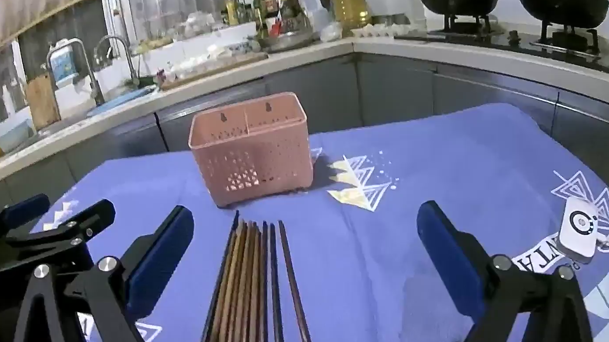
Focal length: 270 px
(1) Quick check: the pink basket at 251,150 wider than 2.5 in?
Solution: Yep
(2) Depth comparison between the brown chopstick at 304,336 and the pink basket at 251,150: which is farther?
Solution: The pink basket
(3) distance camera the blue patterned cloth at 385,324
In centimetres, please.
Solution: 18.4 cm
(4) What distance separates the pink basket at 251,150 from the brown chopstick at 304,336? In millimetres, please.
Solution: 235 mm
